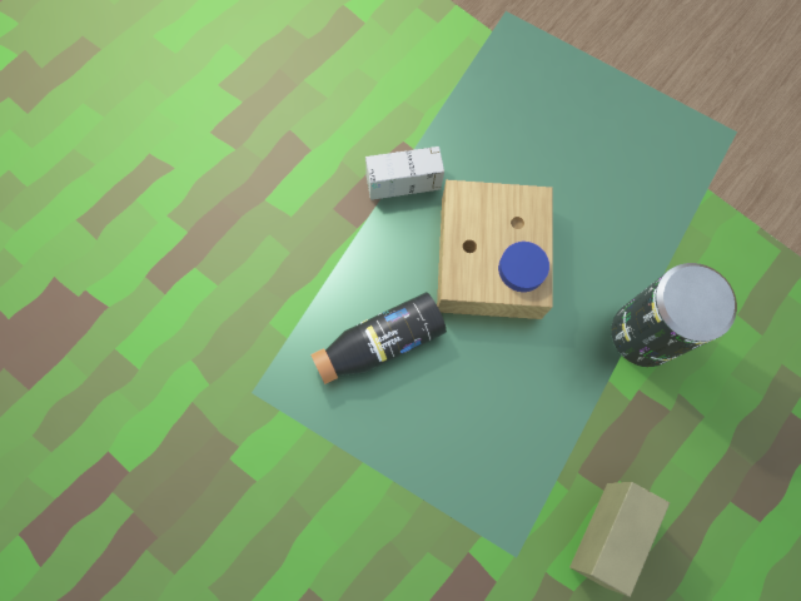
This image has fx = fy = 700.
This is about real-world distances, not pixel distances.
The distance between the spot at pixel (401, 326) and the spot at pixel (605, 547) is 9.8 inches.
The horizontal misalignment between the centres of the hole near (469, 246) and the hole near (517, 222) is 2.0 inches.
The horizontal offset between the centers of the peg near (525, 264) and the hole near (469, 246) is 2.1 inches.
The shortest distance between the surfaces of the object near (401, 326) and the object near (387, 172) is 4.4 inches.
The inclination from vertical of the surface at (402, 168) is 90 degrees.
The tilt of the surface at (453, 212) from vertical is 90 degrees.
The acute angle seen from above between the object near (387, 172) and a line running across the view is 10 degrees.
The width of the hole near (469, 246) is 0.5 inches.
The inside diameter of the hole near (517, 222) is 0.5 inches.
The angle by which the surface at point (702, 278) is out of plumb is 90 degrees.
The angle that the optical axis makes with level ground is 74 degrees.
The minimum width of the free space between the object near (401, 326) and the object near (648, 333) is 6.4 inches.
